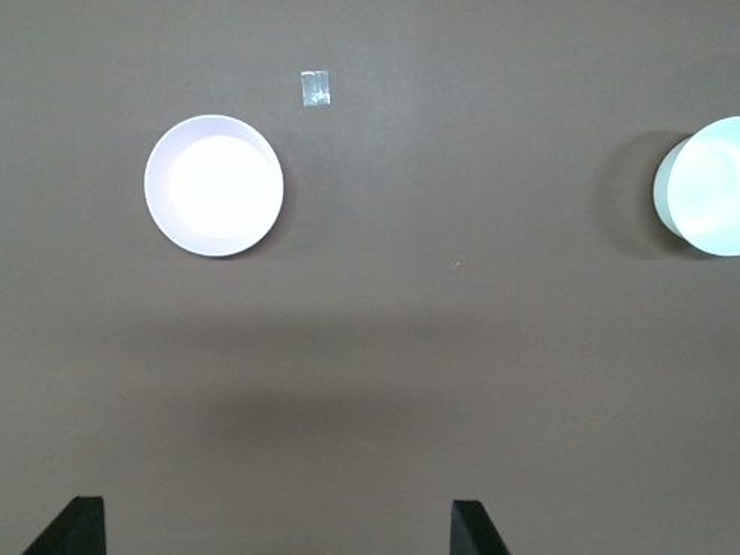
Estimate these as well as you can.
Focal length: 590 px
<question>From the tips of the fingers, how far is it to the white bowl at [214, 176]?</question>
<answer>about 0.417 metres</answer>
